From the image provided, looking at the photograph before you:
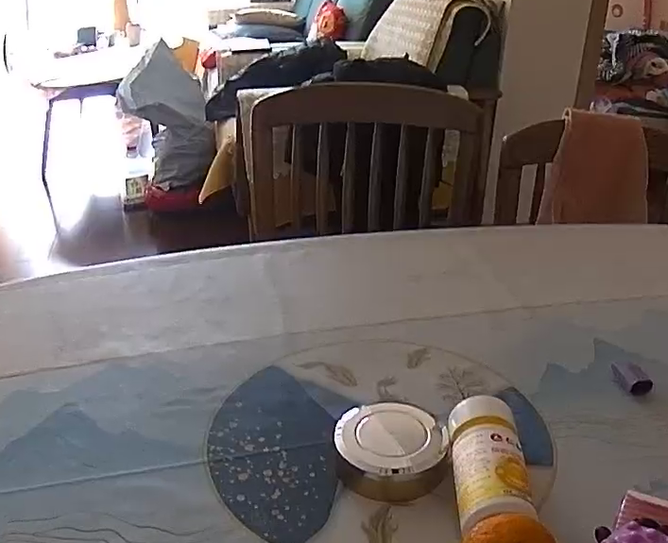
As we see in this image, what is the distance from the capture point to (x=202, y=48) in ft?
12.360

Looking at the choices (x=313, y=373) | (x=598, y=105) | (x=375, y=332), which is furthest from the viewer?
(x=598, y=105)

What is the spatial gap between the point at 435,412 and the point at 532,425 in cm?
7.2

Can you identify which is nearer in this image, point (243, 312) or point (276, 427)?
point (276, 427)

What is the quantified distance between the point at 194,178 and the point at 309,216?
122.3cm

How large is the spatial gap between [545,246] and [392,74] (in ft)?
4.573

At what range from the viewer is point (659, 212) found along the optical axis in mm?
1251

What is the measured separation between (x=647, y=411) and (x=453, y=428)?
17.5cm

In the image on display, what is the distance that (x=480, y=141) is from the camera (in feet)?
4.402

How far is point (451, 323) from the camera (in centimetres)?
61.6

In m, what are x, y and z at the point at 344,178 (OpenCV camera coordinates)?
(0.017, -0.188, 1.418)

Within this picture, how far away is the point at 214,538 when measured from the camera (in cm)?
39.7

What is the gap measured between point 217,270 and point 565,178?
0.715 metres

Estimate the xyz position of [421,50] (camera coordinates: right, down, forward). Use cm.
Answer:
(25.7, -72.5, 222.4)

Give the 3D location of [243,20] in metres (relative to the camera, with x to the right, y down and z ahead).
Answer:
(-0.589, -1.511, 4.059)

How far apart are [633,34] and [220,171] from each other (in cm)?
258.4

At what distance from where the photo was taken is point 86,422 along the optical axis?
49.7 centimetres

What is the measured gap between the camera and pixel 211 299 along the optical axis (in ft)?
2.147

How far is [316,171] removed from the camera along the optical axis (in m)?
1.445

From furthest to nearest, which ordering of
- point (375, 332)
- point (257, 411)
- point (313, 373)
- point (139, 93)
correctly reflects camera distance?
point (139, 93), point (375, 332), point (313, 373), point (257, 411)

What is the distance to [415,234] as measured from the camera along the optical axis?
0.779 m

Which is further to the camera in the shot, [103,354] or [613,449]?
[103,354]

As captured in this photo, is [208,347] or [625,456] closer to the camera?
[625,456]
